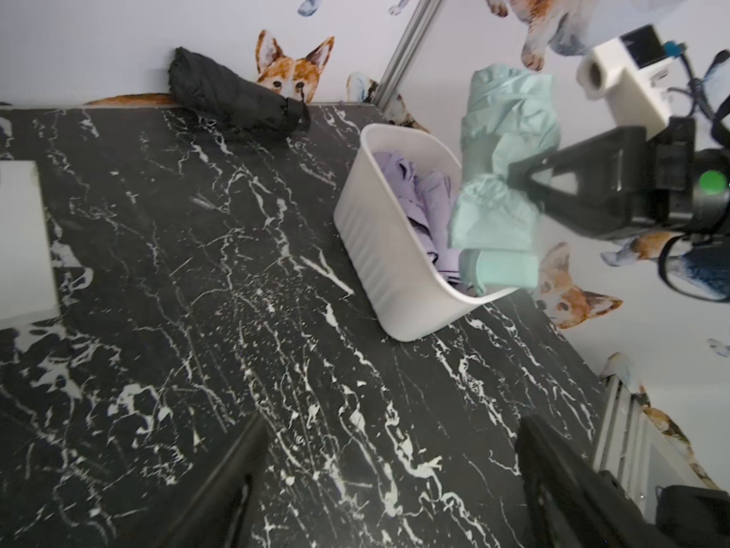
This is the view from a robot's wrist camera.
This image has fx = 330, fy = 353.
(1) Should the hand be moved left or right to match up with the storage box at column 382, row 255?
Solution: The lateral correction needed for the storage box at column 382, row 255 is to the left.
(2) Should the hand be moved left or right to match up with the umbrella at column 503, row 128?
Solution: The lateral correction needed for the umbrella at column 503, row 128 is to the right.
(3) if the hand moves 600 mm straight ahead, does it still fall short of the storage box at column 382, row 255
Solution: no
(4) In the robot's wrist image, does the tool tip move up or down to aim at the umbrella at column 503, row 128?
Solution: In the gripper's camera frame, the direction toward the umbrella at column 503, row 128 is up.
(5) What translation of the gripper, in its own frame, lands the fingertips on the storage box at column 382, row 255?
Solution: The TCP reaches the storage box at column 382, row 255 after a tool-frame translation of 13 mm to the left, 90 mm down and 269 mm forward.
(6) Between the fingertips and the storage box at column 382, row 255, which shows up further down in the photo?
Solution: The fingertips are further down in the photo.
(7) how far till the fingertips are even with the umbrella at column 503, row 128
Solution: Ignoring sideways offset, the umbrella at column 503, row 128 is ahead of the fingertips along the gripper's pointing direction by 196 mm.
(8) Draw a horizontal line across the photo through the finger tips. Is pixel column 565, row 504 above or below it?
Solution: Pixel column 565, row 504 appears below the finger tips in the photo.
